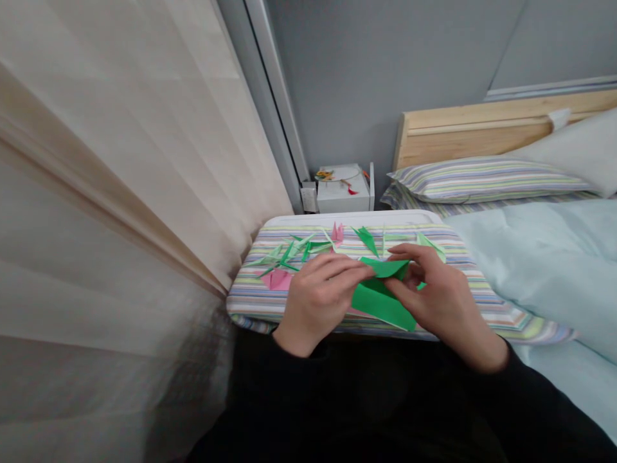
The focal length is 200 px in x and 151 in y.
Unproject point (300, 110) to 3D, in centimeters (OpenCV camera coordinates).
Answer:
(-4.0, -89.9, 115.9)

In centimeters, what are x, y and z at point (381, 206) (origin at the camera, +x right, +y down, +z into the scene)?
(56.8, -26.0, 152.7)

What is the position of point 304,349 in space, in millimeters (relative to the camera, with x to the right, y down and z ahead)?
(-4, 159, 205)

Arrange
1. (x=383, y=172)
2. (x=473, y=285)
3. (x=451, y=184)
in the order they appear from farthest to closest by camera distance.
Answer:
(x=383, y=172), (x=451, y=184), (x=473, y=285)

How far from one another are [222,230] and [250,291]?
0.17 m

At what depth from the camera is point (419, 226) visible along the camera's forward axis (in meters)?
0.50

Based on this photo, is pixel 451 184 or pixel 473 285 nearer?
pixel 473 285

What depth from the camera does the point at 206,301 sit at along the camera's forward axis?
41.4 centimetres

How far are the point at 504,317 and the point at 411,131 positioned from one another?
1115mm

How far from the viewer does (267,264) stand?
18.51 inches

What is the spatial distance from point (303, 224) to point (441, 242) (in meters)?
0.34

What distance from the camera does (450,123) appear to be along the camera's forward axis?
0.95m

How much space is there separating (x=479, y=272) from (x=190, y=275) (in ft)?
1.71

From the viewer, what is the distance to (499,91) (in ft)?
3.25

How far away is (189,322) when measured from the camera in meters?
0.36

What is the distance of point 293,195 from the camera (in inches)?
40.35

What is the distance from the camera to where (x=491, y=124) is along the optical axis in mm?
943

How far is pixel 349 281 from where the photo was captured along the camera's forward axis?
19.9cm

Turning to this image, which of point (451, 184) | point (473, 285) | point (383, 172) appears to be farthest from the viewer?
point (383, 172)

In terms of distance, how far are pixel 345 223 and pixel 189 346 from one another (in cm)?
45.9

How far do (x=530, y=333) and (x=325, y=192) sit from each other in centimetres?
86.1
